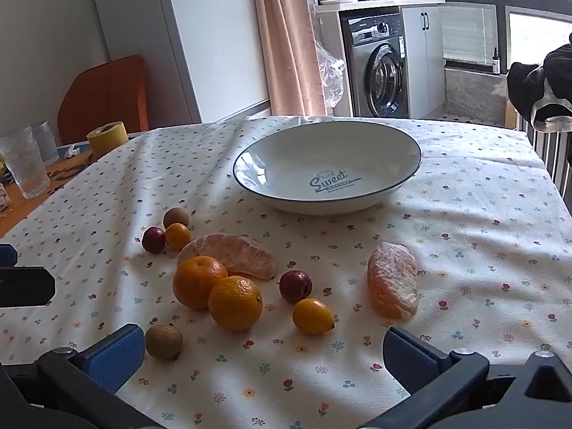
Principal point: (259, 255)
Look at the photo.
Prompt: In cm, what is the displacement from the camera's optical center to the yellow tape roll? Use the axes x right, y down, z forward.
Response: (-29.9, -19.9, 67.9)

